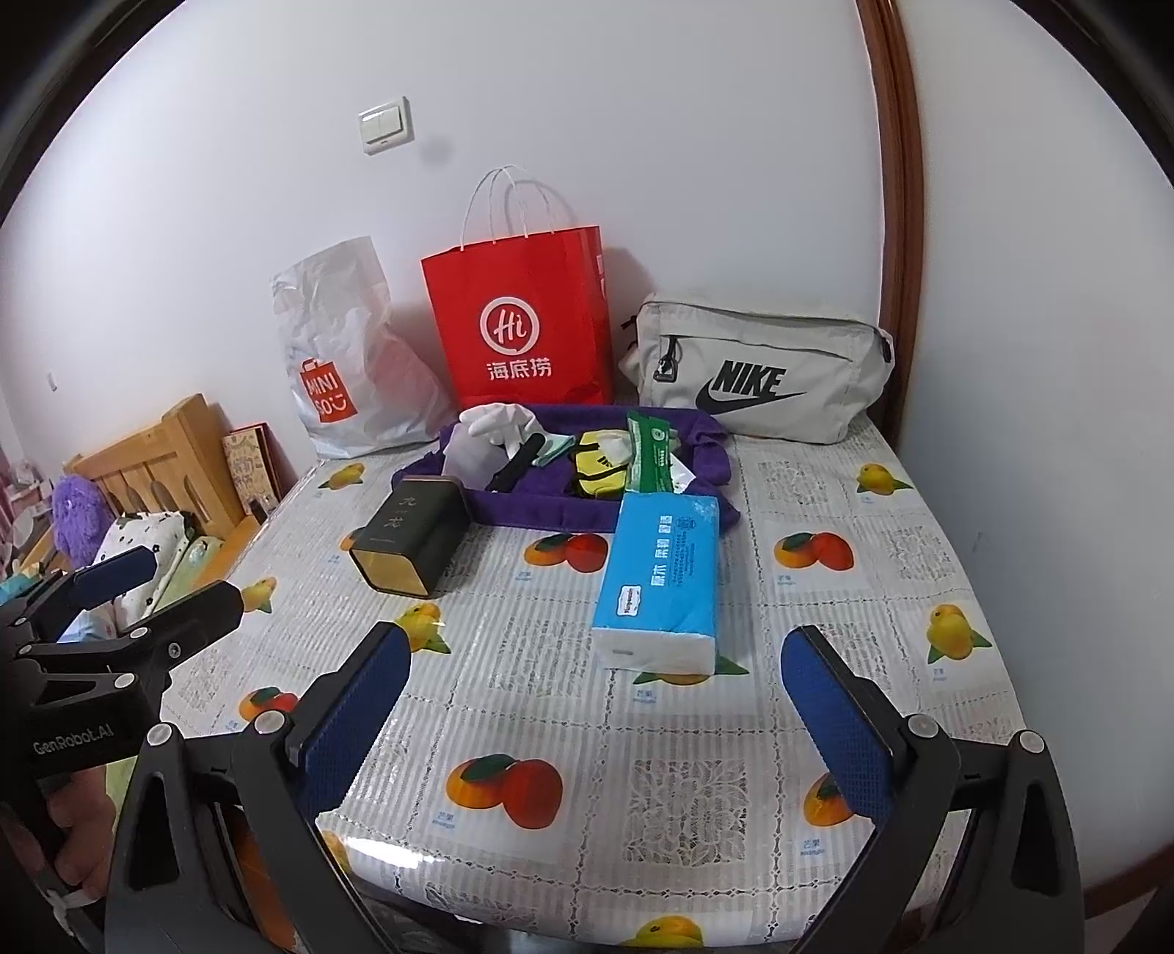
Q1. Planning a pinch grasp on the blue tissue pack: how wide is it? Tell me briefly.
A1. The blue tissue pack has a width of 3.3 inches.

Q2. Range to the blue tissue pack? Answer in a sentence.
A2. The picture puts the blue tissue pack at a depth of 11.9 inches.

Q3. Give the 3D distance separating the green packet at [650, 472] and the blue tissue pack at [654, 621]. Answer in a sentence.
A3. The distance separating the green packet at [650, 472] and the blue tissue pack at [654, 621] is roughly 7.9 inches.

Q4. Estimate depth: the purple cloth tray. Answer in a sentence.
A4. The estimated depth of the purple cloth tray from the camera is 18.2 inches.

